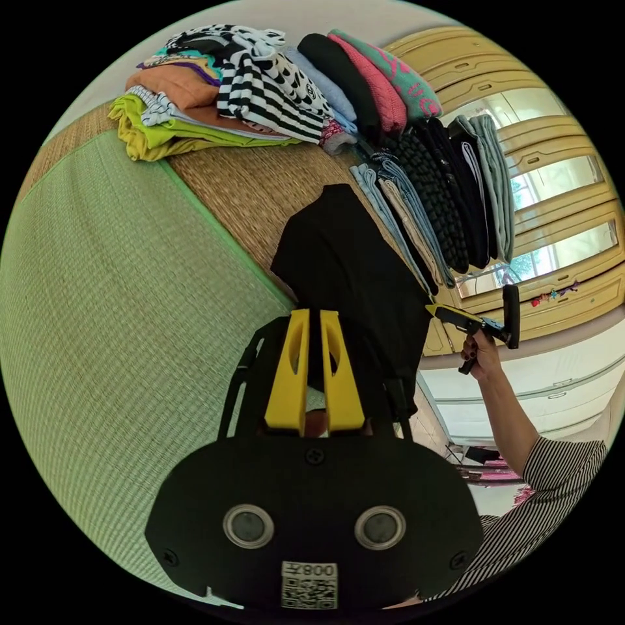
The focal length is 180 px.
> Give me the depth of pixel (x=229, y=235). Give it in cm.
18.9 cm
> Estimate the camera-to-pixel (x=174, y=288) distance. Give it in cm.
14.4 cm
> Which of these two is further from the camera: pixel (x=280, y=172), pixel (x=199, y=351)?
pixel (x=280, y=172)
